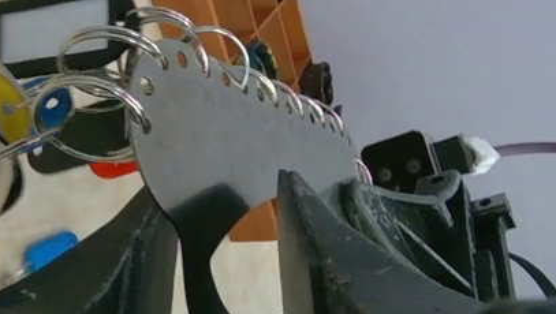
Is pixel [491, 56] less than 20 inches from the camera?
No.
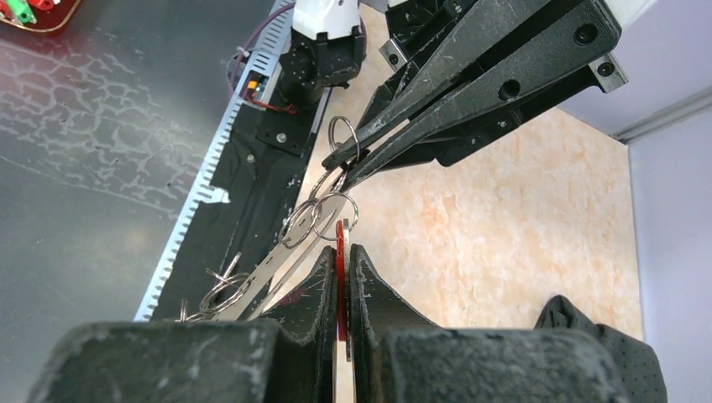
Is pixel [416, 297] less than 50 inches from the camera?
Yes.
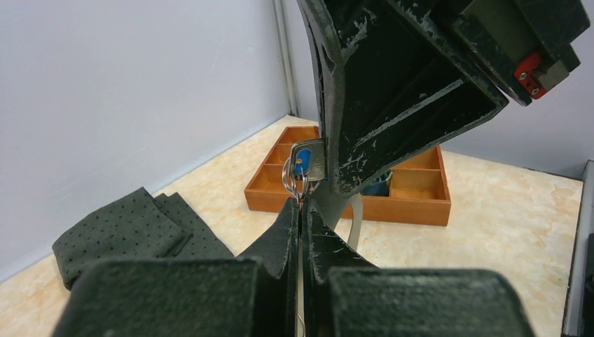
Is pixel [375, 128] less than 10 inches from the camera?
Yes.
